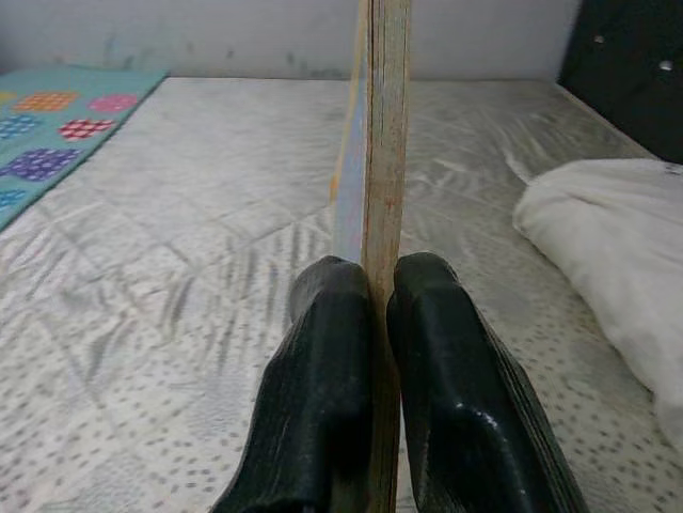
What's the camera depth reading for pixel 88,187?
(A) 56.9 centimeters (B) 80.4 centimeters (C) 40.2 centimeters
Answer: (B)
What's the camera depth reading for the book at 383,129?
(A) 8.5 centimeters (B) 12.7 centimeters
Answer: (A)
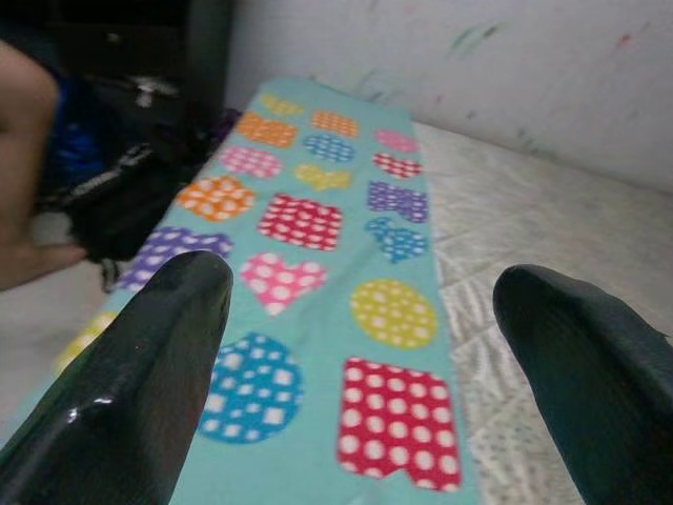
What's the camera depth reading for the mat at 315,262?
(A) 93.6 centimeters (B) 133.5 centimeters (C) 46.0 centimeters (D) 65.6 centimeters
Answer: (D)
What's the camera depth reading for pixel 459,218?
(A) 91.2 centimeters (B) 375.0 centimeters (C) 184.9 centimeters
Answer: (A)
